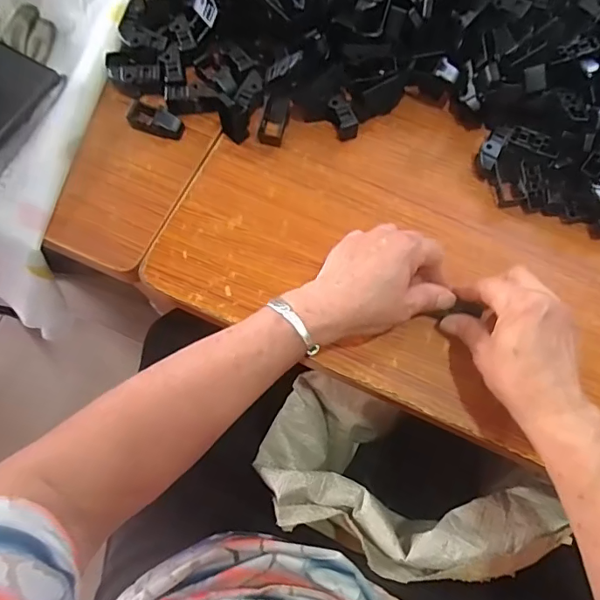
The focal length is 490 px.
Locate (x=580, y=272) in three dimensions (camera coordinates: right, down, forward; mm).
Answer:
(263, -24, 435)

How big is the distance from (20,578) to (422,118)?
0.48 meters

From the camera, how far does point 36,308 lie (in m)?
0.50

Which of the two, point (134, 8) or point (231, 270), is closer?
point (231, 270)

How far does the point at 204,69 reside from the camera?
0.52m

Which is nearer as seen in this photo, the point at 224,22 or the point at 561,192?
the point at 561,192

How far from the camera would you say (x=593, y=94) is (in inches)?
17.41

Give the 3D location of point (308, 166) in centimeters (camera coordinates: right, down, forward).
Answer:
(1.2, -12.7, 48.3)

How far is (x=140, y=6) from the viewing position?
528 millimetres

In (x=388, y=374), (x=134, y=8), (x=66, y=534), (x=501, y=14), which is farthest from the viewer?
(x=134, y=8)

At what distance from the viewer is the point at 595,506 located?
28.2cm

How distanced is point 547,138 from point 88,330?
101.4cm

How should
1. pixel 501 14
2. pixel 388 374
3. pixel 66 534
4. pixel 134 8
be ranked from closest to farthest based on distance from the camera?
pixel 66 534, pixel 388 374, pixel 501 14, pixel 134 8

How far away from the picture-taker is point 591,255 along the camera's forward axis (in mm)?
440

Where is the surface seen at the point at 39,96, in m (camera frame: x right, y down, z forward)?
(-0.245, -0.191, 0.508)

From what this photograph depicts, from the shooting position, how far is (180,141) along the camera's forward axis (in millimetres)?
497

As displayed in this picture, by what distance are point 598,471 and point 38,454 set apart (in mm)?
345

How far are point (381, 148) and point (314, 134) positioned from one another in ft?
0.22

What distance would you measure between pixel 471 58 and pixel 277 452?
0.45 meters

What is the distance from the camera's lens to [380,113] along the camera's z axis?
49.5 cm

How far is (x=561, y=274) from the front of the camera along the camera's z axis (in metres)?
0.44

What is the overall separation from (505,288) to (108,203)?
36.0cm

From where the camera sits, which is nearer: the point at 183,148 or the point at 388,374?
the point at 388,374
